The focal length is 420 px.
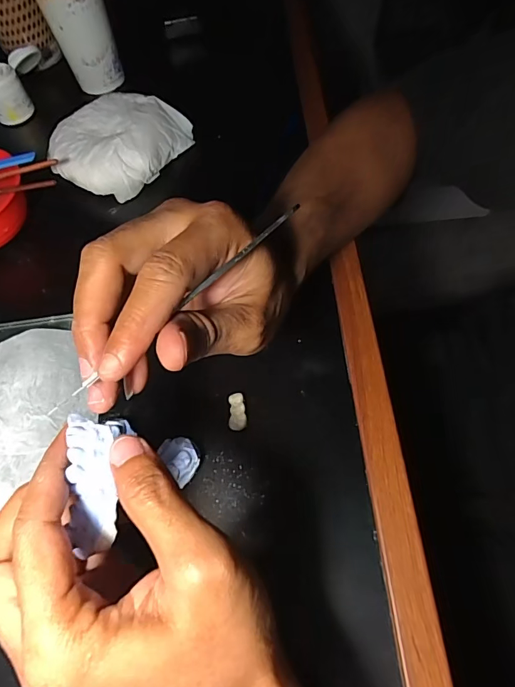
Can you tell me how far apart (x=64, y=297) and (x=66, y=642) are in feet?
1.14

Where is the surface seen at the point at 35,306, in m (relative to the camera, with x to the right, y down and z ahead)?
(-0.230, -0.039, 0.422)

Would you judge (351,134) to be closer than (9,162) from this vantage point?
Yes

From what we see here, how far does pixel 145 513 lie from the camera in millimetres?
161

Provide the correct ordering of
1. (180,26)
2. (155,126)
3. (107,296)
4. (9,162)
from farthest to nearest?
1. (180,26)
2. (155,126)
3. (9,162)
4. (107,296)

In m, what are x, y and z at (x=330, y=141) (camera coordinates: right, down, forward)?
(0.055, -0.153, 0.313)

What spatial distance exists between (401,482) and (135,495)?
6.98 inches

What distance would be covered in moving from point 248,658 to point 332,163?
290 millimetres

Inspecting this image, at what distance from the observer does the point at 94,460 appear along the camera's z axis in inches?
7.11

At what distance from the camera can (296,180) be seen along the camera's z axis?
0.977 feet

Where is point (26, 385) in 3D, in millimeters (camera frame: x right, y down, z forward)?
(-169, 30, 301)

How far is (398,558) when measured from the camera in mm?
258

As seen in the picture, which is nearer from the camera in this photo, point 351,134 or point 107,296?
point 107,296

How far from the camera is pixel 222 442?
29.3 cm

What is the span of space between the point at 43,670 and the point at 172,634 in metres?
0.04

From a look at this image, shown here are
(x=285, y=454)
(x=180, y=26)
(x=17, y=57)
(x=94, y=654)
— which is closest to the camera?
(x=94, y=654)

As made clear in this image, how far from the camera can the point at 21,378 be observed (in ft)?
0.99

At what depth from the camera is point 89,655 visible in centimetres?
14.3

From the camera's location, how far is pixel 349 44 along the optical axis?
99.4 cm

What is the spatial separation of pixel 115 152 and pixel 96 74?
171 mm

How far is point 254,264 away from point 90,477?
12.1cm

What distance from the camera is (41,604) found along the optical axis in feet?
0.48

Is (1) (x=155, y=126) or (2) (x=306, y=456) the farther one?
(1) (x=155, y=126)
